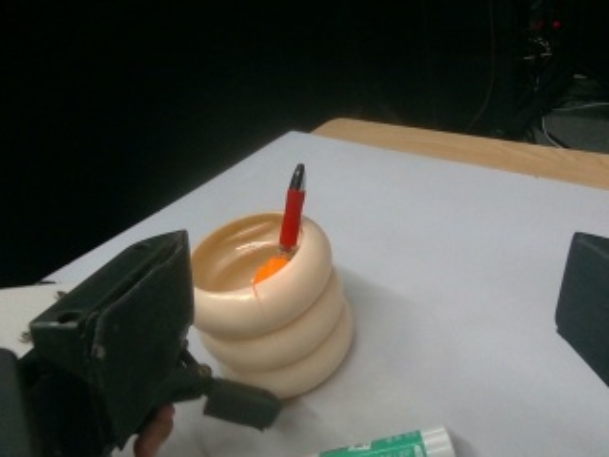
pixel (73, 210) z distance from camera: 914 millimeters.
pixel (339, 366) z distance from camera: 293 millimeters.
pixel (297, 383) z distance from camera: 269 millimeters.
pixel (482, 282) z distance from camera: 314 millimeters.
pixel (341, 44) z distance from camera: 1427 millimeters.
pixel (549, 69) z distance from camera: 1667 millimeters.
